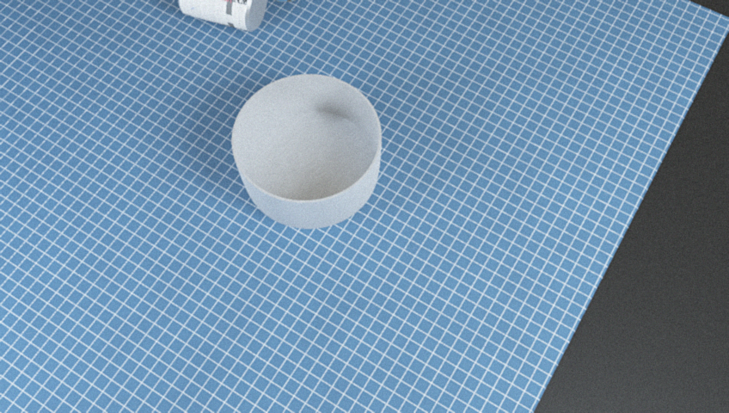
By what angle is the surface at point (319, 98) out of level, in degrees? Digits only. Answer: 88
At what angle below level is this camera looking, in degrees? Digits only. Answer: 64
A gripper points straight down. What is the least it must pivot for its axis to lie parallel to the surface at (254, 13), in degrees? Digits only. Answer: 0
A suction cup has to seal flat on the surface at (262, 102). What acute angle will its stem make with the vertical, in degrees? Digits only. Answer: 89
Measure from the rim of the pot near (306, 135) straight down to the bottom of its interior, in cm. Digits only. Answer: 8
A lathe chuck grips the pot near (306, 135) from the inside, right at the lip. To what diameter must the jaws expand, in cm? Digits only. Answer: 18
